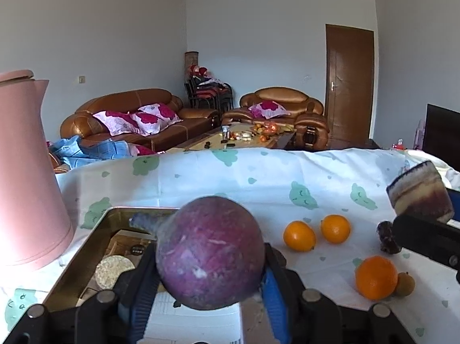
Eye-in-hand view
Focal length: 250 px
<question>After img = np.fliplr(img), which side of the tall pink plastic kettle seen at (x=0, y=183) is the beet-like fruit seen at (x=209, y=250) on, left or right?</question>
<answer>left</answer>
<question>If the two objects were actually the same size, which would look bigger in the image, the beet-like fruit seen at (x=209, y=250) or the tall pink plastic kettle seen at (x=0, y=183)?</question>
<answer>the beet-like fruit</answer>
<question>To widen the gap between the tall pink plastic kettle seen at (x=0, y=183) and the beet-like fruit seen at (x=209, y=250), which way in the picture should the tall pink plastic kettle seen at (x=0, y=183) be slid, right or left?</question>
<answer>left</answer>
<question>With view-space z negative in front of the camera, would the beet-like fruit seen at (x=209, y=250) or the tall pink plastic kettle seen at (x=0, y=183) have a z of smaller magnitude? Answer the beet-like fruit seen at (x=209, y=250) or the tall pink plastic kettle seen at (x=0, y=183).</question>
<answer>the beet-like fruit</answer>
